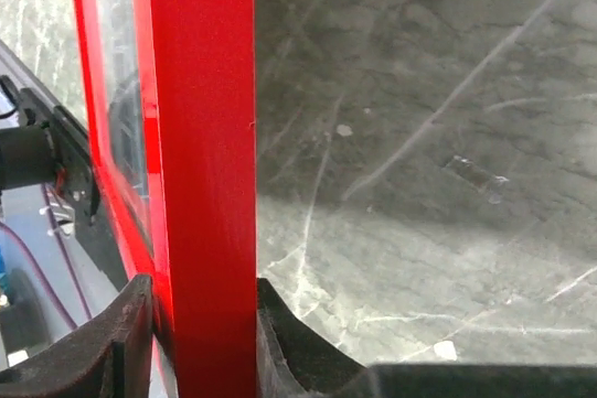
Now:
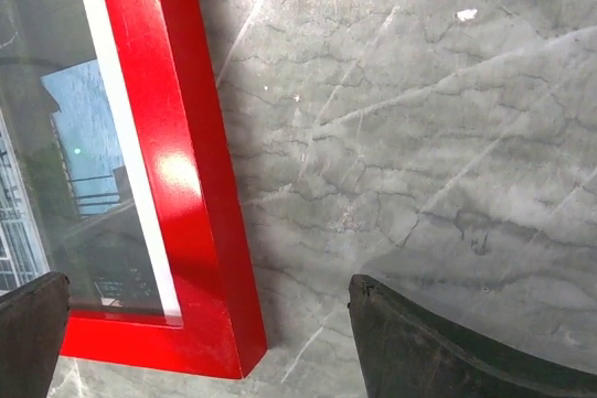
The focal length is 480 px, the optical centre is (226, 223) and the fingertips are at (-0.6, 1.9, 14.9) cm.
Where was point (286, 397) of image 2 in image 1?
[546, 318]
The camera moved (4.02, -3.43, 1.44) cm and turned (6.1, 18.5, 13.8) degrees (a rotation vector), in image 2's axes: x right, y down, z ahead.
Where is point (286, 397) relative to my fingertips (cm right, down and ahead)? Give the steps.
In image 1: (546, 318)
Lens distortion: small
Without the rotation = (546, 318) rotated by (-6.1, -18.5, -13.8) degrees = (377, 302)
Disparity in y = 302 − 397 = -95 px
Pixels from centre = 302 − 223 = 79 px
Depth = (focal length × move down − pixels from centre × move ahead) ÷ disparity = (480 × (-3.43) − 79 × 1.44) ÷ (-95) = (-1646.4 − 113.76) ÷ (-95) = -1760.16 ÷ (-95) = 18.5 cm
Right of the camera = (x − centre x) × depth ÷ focal length = (286 − 226) × 18.5 ÷ 480 = 2.3 cm
Down from the camera = (y − centre y) × depth ÷ focal length = (397 − 223) × 18.5 ÷ 480 = 6.7 cm
Offset = (right, down, depth) − fingertips = (2.3, 6.7, 18.5) − (-0.6, 1.9, 14.9) = (2.9, 4.8, 3.6) cm
Would closing now pinch that exact spot? no
